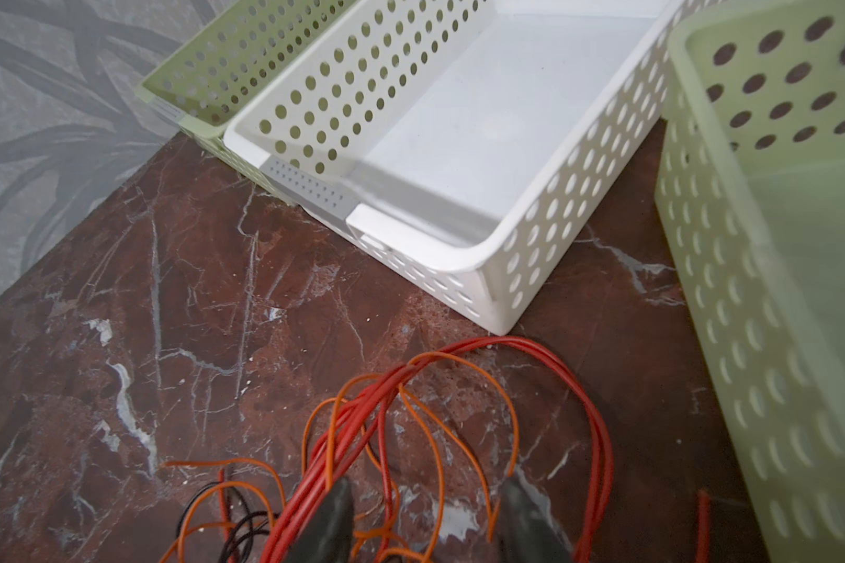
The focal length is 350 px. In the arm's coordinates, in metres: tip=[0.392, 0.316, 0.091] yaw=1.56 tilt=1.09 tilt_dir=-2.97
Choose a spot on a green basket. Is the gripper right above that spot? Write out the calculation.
Green basket: at (795, 198)
Spot straight below the gripper: (476, 513)
Gap right in the picture ≈ 0.170 m
Gap up in the picture ≈ 0.118 m
Picture right, in the arm's axes = (cos(yaw), sin(yaw)) = (cos(1.56), sin(1.56)) = (0.011, 1.000)
Picture up, in the arm's axes = (-sin(yaw), cos(yaw)) = (-1.000, 0.011)
Move = gap right · picture right + gap up · picture up = 0.170 · (0.011, 1.000) + 0.118 · (-1.000, 0.011) = (-0.116, 0.171) m
Goal = tip + move = (0.392, 0.316) + (-0.116, 0.171) = (0.276, 0.487) m
Length of the move = √((-0.116)² + 0.171²) = 0.207 m
Lined up (within 0.02 m)? 0.207 ≥ 0.02, so no
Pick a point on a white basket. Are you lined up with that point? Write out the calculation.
White basket: at (450, 130)
Spot straight below the gripper: (476, 513)
Gap right in the picture ≈ 0.005 m (measured parallel to the ground, though from here the point appears left of the landing spot)
Gap up in the picture ≈ 0.243 m
Picture right, in the arm's axes = (cos(yaw), sin(yaw)) = (cos(1.56), sin(1.56)) = (0.011, 1.000)
Picture up, in the arm's axes = (-sin(yaw), cos(yaw)) = (-1.000, 0.011)
Move = gap right · picture right + gap up · picture up = 0.005 · (0.011, 1.000) + 0.243 · (-1.000, 0.011) = (-0.243, 0.008) m
Goal = tip + move = (0.392, 0.316) + (-0.243, 0.008) = (0.149, 0.324) m
Length of the move = √((-0.243)² + 0.008²) = 0.243 m
Lined up (within 0.02 m)? 0.243 ≥ 0.02, so no
